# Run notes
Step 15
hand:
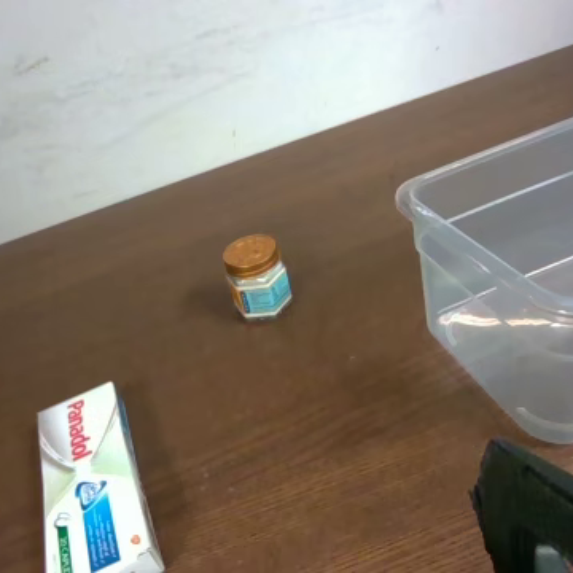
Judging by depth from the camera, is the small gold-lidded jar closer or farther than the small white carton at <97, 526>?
farther

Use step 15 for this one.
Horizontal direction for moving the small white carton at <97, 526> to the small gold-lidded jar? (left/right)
right

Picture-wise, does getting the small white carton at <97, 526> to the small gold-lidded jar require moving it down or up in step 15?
up

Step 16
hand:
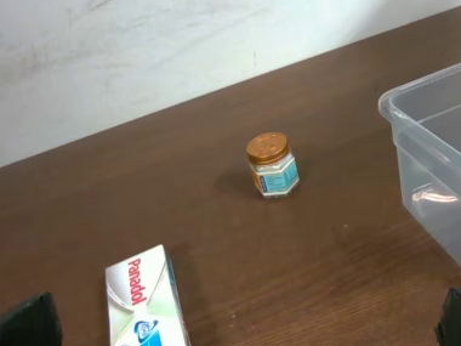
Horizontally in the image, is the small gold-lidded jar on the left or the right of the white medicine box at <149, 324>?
right

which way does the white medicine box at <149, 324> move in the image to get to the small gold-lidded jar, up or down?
up

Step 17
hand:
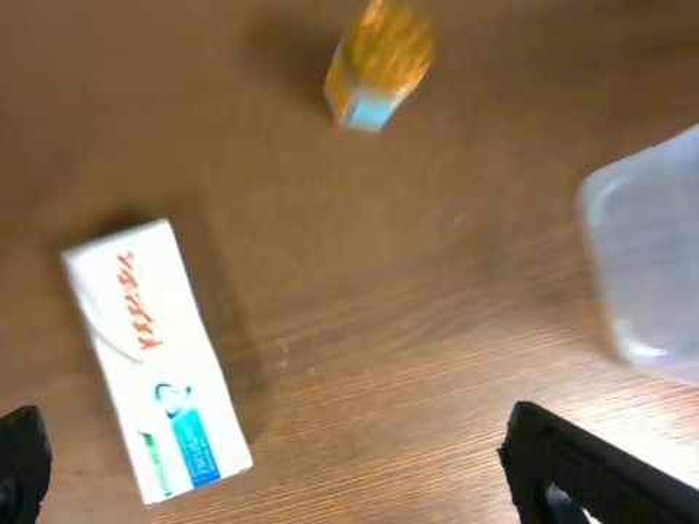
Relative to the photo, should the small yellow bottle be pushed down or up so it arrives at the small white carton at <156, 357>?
down

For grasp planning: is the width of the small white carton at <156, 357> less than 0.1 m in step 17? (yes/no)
yes

